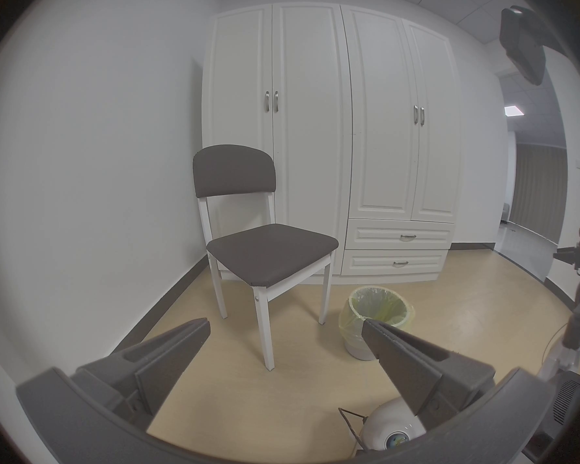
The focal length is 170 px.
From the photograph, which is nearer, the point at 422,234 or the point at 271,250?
the point at 271,250

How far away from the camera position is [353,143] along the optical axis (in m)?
0.775

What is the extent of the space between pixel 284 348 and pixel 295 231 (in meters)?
0.508

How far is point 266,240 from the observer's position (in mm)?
607

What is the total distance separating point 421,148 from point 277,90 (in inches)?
32.52

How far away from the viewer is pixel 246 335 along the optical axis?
67.2cm

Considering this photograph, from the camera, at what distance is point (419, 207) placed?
0.852 meters

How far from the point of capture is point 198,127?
3.408ft

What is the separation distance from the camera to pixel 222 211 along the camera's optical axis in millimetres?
923

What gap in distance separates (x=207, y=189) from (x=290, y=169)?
1.427 ft

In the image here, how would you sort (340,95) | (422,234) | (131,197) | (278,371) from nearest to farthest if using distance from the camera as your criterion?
(278,371)
(131,197)
(340,95)
(422,234)

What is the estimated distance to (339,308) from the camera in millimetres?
848

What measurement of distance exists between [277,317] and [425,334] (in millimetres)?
756

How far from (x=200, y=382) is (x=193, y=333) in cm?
67.9

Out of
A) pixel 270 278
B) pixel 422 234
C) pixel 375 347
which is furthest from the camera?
pixel 422 234

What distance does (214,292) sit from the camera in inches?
37.73

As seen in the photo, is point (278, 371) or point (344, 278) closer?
point (278, 371)

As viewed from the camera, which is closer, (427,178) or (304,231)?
(304,231)

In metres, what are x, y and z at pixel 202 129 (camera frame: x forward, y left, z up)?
(0.779, 0.473, 0.567)

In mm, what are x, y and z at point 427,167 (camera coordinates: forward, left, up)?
(774, -788, 376)

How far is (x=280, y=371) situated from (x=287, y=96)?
1219 mm

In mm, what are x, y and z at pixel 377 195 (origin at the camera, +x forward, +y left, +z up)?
(853, -478, 201)

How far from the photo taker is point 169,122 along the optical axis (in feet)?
2.470
